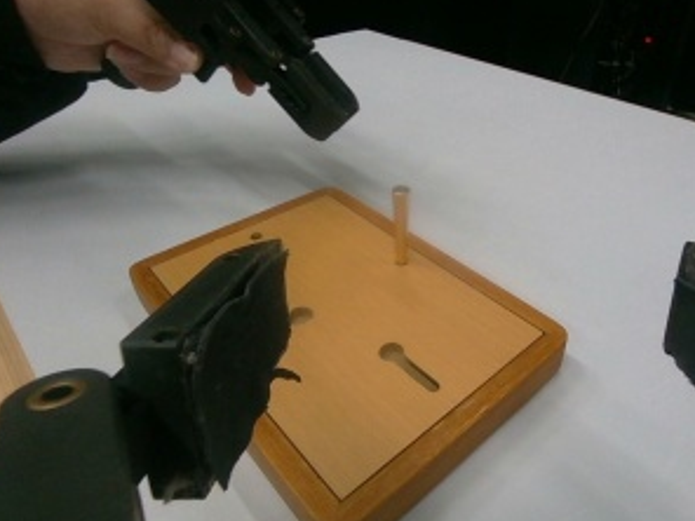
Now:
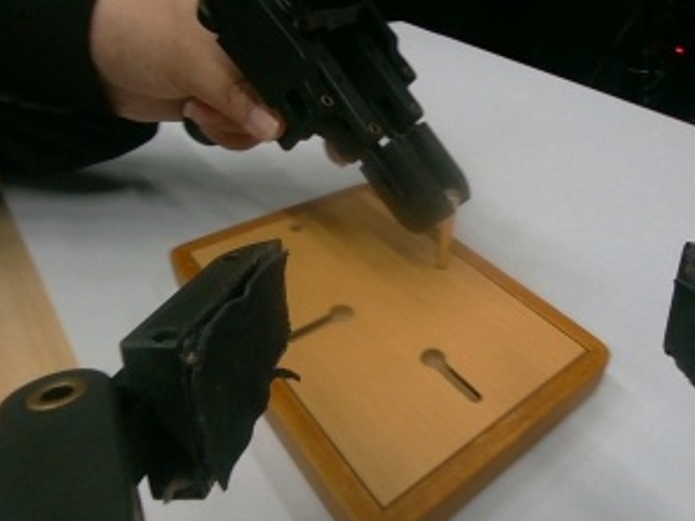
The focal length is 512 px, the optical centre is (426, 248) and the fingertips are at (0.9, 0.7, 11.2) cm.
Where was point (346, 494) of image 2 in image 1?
[304, 489]
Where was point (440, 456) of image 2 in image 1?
[398, 446]
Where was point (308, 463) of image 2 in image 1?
[267, 463]
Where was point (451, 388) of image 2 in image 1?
[410, 379]
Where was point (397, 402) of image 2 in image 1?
[356, 397]
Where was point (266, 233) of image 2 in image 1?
[229, 243]
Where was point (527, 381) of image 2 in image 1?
[484, 367]
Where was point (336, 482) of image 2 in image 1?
[295, 479]
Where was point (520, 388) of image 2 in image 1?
[477, 375]
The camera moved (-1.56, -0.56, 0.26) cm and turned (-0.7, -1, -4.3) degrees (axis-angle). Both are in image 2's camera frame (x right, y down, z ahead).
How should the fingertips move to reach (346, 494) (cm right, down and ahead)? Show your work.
In image 1: (304, 489)
Lens distortion: small
With the camera's turn undone = (304, 489) rotated by (0.7, 1, 4.3) degrees = (297, 471)
Disparity in x = 297 - 346 = -49 px
Pixels from centre = 297 - 426 = -129 px
Depth = (focal length * move right - pixels from centre * move ahead) / disparity = (512 * (-1.56) - (-129) * 0.26) / (-49) = (-798.72 - (-33.54)) / (-49) = -765.18 / (-49) = 15.6 cm
Right of the camera = (x - centre x) * depth / focal length = (346 - 426) * 15.6 / 512 = -2.4 cm
Down from the camera = (y - centre y) * depth / focal length = (494 - 248) * 15.6 / 512 = 7.5 cm
From the fingertips = (right, down, depth) - fingertips = (-2.4, 7.5, 15.6) - (0.9, 0.7, 11.2) = (-3.3, 6.8, 4.4) cm
Would the fingertips close on that exact spot? no
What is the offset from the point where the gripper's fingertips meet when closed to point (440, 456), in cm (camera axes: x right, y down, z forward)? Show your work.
In image 1: (398, 446)
Lens distortion: small
With the camera's turn undone = (398, 446) rotated by (0.7, 1, 4.3) degrees = (393, 436)
Disparity in x = 393 - 440 = -47 px
Pixels from centre = 393 - 426 = -33 px
Depth = (focal length * move right - pixels from centre * move ahead) / disparity = (512 * (-1.56) - (-33) * 0.26) / (-47) = (-798.72 - (-8.58)) / (-47) = -790.14 / (-47) = 16.8 cm
Right of the camera = (x - centre x) * depth / focal length = (440 - 426) * 16.8 / 512 = 0.5 cm
Down from the camera = (y - centre y) * depth / focal length = (456 - 248) * 16.8 / 512 = 6.8 cm
From the fingertips = (right, down, depth) - fingertips = (0.5, 6.8, 16.8) - (0.9, 0.7, 11.2) = (-0.4, 6.1, 5.6) cm
Would the fingertips close on that exact spot? no
